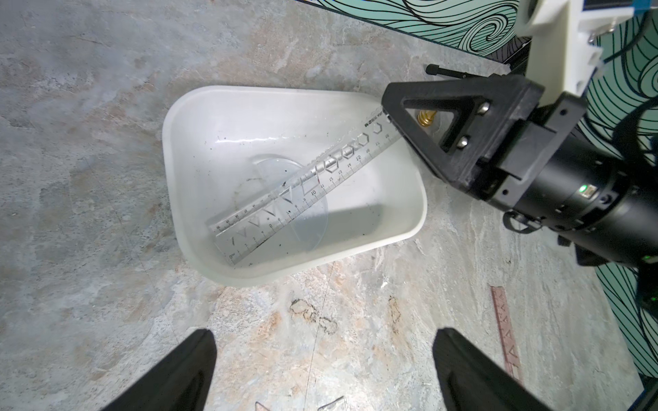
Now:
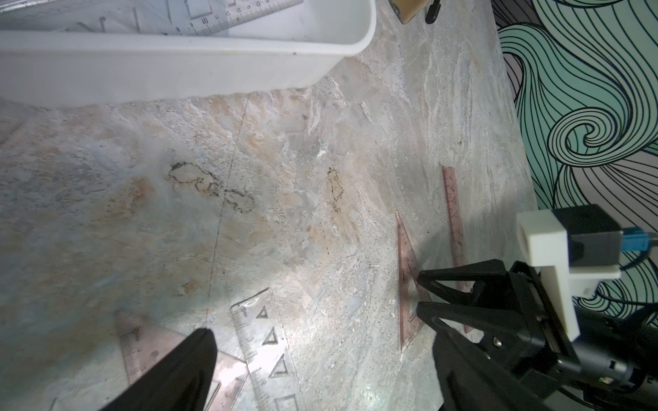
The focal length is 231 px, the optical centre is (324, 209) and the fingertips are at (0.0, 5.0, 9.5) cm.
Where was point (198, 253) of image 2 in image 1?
[301, 364]
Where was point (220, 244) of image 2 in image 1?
[314, 358]
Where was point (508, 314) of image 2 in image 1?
out of view
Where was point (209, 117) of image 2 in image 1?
[314, 266]
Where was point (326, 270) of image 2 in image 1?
[385, 384]
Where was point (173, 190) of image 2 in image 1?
[291, 319]
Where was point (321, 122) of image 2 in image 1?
[385, 260]
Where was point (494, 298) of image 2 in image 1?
out of view
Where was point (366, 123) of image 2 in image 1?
[419, 255]
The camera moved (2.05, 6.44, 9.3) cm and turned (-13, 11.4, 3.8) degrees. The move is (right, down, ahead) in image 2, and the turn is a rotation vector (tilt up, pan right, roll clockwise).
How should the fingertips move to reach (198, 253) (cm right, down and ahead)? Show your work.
Match in image 1: (301, 364)
Lens distortion: small
Corrected for the turn = (301, 364) rotated by (13, -11.4, -3.8) degrees = (266, 303)
Disparity in x = 266 - 198 = 68 px
Pixels from centre = 266 - 324 = -58 px
Depth = (focal length * move right - pixels from centre * move ahead) / disparity = (231 * 2.05 - (-58) * 9.3) / 68 = (473.55 - (-539.4)) / 68 = 1012.95 / 68 = 14.9 cm
Right of the camera = (x - centre x) * depth / focal length = (198 - 324) * 14.9 / 231 = -8.1 cm
Down from the camera = (y - centre y) * depth / focal length = (253 - 209) * 14.9 / 231 = 2.8 cm
Offset = (right, down, depth) - fingertips = (-8.1, 2.8, 14.9) - (0.0, 5.0, 9.5) = (-8.1, -2.2, 5.4) cm
Between the fingers? no
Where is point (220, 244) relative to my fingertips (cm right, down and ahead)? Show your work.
Match in image 1: (314, 358)
Lens distortion: small
Corrected for the turn = (314, 358) rotated by (13, -11.4, -3.8) degrees = (278, 296)
Disparity in x = 278 - 220 = 58 px
Pixels from centre = 278 - 324 = -46 px
Depth = (focal length * move right - pixels from centre * move ahead) / disparity = (231 * 2.05 - (-46) * 9.3) / 58 = (473.55 - (-427.8)) / 58 = 901.35 / 58 = 15.5 cm
Right of the camera: about -7.0 cm
Down from the camera: about 2.2 cm
Offset = (right, down, depth) - fingertips = (-7.0, 2.2, 15.5) - (0.0, 5.0, 9.5) = (-7.0, -2.8, 6.0) cm
Between the fingers? no
